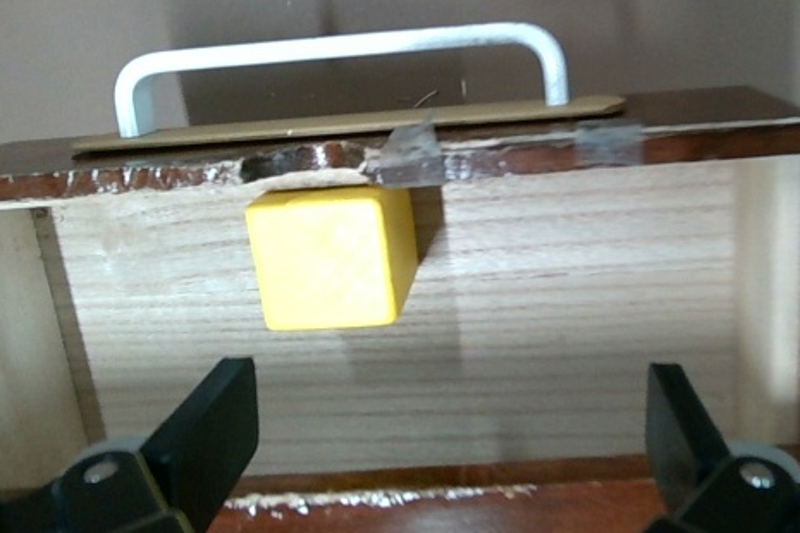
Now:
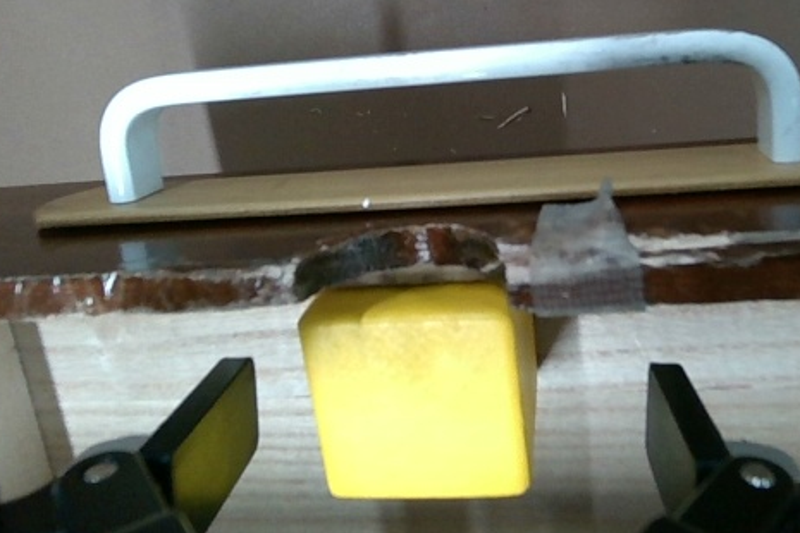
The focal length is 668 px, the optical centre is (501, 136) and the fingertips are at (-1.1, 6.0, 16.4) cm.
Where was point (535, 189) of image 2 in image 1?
[395, 122]
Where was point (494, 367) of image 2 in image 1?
[371, 235]
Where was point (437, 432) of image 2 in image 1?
[336, 281]
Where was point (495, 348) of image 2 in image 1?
[371, 223]
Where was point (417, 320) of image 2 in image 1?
[321, 205]
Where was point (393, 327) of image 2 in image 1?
[307, 210]
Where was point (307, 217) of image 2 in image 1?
[252, 142]
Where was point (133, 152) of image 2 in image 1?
[137, 104]
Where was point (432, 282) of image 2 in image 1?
[334, 185]
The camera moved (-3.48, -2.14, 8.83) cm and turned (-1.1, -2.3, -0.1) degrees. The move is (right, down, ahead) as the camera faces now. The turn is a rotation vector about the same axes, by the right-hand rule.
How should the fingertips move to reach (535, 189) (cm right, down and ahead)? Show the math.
In image 1: (395, 122)
Lens distortion: small
With the camera's turn undone = (395, 122) rotated by (1.1, 2.3, 0.1) degrees = (422, 109)
Disparity in x = 422 − 535 = -113 px
Pixels from centre = 422 − 501 = -79 px
Depth = (focal length × move right − pixels from centre × move ahead) / disparity = (668 × (-3.48) − (-79) × 8.83) / (-113) = (-2324.64 − (-697.57)) / (-113) = -1627.07 / (-113) = 14.4 cm
Right of the camera = (x − centre x) × depth / focal length = (535 − 501) × 14.4 / 668 = 0.7 cm
Down from the camera = (y − centre y) × depth / focal length = (189 − 136) × 14.4 / 668 = 1.1 cm
Offset = (right, down, depth) − fingertips = (0.7, 1.1, 14.4) − (-1.1, 6.0, 16.4) = (1.8, -4.9, -2.0) cm
Would the fingertips close on that exact spot? no
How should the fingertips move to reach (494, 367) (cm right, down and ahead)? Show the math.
In image 1: (371, 235)
Lens distortion: small
With the camera's turn undone = (371, 235) rotated by (1.1, 2.3, 0.1) degrees = (399, 221)
Disparity in y = 221 − 367 = -146 px
Pixels from centre = 221 − 136 = 85 px
Depth = (focal length × move down − pixels from centre × move ahead) / disparity = (668 × (-2.14) − 85 × 8.83) / (-146) = (-1429.52 − 750.55) / (-146) = -2180.07 / (-146) = 14.9 cm
Right of the camera = (x − centre x) × depth / focal length = (494 − 501) × 14.9 / 668 = -0.2 cm
Down from the camera = (y − centre y) × depth / focal length = (367 − 136) × 14.9 / 668 = 5.2 cm
Offset = (right, down, depth) − fingertips = (-0.2, 5.2, 14.9) − (-1.1, 6.0, 16.4) = (0.9, -0.8, -1.5) cm
Would the fingertips close on that exact spot? yes
